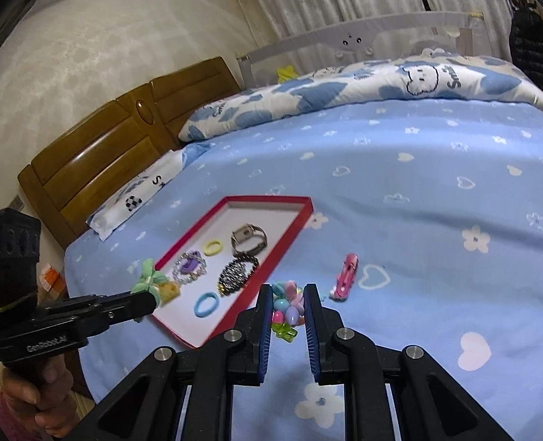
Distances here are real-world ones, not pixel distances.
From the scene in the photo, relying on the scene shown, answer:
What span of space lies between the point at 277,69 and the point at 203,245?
1.663 metres

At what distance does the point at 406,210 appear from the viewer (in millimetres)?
296

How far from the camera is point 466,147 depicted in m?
0.351

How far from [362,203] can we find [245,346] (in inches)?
12.70

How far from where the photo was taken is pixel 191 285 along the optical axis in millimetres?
342

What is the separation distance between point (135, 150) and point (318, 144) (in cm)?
110.4

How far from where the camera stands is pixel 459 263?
7.70 inches

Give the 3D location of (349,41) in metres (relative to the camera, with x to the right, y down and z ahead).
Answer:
(0.486, -1.186, 1.110)

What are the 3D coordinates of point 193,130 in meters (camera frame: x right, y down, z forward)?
(-0.484, -0.555, 1.290)

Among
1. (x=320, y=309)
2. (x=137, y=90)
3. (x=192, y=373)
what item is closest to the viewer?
(x=192, y=373)

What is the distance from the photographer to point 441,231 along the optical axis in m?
0.240

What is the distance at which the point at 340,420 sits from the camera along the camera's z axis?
0.128 metres

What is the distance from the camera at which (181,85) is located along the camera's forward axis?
1333mm

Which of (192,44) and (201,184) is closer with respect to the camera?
(201,184)

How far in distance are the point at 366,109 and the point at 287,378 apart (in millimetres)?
861

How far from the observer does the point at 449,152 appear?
0.359 metres

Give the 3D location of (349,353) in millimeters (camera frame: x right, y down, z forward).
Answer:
(27, 46, 67)

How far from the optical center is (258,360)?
67 mm

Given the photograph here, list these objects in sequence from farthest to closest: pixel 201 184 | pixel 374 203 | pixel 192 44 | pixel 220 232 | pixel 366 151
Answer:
pixel 192 44 → pixel 201 184 → pixel 366 151 → pixel 220 232 → pixel 374 203

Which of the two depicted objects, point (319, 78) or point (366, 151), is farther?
point (319, 78)

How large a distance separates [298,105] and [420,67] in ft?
1.922

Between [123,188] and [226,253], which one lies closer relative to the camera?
[226,253]

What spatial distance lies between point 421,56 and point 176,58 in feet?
5.334
